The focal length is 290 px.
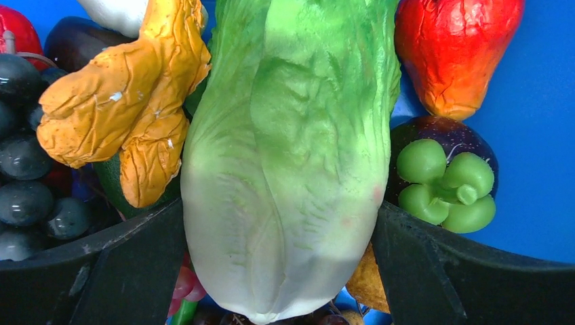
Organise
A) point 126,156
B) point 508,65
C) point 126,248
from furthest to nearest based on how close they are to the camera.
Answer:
1. point 508,65
2. point 126,156
3. point 126,248

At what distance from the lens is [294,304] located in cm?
11.7

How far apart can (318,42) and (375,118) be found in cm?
3.4

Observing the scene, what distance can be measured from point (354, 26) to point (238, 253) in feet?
0.301

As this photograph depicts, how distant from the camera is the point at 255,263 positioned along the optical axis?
11.1 cm

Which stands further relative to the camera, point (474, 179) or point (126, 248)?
point (474, 179)

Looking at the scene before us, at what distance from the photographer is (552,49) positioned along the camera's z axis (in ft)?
0.406

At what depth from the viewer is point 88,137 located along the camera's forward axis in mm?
100

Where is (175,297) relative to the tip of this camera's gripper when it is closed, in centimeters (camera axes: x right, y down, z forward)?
(-6.0, 5.8, 2.0)

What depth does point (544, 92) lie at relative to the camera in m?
0.126

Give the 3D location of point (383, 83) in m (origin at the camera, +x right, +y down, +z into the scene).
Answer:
(0.037, -0.030, 0.107)

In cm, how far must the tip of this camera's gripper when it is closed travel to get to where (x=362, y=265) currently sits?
6.0

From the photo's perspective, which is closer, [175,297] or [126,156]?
[126,156]

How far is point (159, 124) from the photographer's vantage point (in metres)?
0.112

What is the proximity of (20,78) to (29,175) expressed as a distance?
37 millimetres

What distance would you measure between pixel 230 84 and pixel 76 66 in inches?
3.63

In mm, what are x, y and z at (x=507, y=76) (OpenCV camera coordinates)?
(108, -43, 138)

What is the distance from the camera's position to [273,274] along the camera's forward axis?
0.111 m

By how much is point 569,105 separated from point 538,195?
3.8 cm

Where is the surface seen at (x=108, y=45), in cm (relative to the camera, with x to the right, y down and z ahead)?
(-8.7, -6.0, 14.5)

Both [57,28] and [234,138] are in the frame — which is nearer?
[234,138]

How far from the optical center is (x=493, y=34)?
12.8cm

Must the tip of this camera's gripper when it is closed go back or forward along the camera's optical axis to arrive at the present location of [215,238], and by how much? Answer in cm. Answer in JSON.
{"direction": "back", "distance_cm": 3.6}

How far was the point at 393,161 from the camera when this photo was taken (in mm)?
144

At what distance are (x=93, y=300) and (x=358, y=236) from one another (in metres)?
0.087

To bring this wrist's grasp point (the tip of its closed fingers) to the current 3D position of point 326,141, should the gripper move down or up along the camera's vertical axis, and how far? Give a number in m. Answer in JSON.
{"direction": "up", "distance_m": 0.027}

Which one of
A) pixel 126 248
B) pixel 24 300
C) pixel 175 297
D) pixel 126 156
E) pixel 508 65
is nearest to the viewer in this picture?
pixel 24 300
